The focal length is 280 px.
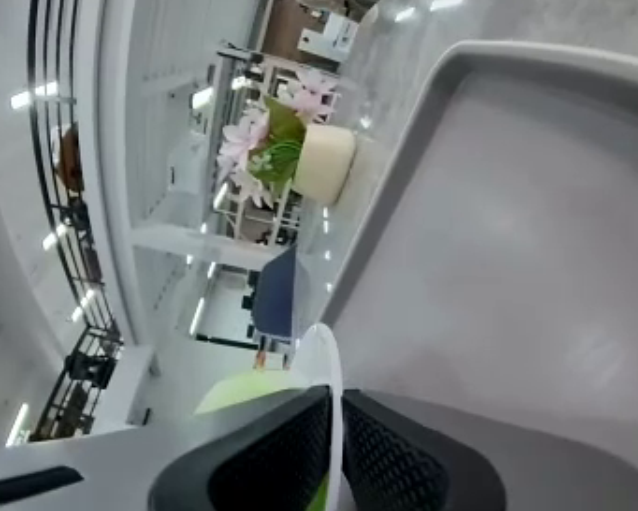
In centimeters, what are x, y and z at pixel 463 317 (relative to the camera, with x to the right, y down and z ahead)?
(6.5, 2.8, 11.8)

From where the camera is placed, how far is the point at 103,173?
8.306ft

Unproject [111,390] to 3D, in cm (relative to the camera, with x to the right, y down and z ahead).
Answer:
(-320.7, 205.6, 359.3)

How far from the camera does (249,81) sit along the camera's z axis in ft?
7.58

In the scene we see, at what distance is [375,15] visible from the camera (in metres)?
0.50

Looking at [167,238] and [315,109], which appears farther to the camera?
[167,238]

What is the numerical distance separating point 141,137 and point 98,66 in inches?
41.94

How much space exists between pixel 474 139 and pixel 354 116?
0.38 m

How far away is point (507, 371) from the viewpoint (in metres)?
0.09

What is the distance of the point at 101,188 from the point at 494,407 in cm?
354.9

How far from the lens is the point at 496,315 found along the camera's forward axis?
100 millimetres

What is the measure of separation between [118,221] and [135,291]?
3.857 ft

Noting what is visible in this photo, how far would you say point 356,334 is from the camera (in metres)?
0.23

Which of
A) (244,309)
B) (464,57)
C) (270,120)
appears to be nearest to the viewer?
(464,57)

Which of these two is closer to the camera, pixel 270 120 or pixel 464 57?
pixel 464 57

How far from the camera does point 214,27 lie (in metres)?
3.64

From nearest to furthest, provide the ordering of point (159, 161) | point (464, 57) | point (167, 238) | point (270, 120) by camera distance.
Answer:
point (464, 57) < point (270, 120) < point (167, 238) < point (159, 161)

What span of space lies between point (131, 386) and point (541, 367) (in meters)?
5.18

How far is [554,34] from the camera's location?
0.09 metres

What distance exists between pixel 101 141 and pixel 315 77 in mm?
2998

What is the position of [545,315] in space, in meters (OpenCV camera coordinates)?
(0.077, 0.021, 0.079)

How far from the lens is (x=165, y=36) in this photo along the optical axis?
8.460ft

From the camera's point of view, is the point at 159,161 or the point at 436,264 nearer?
the point at 436,264
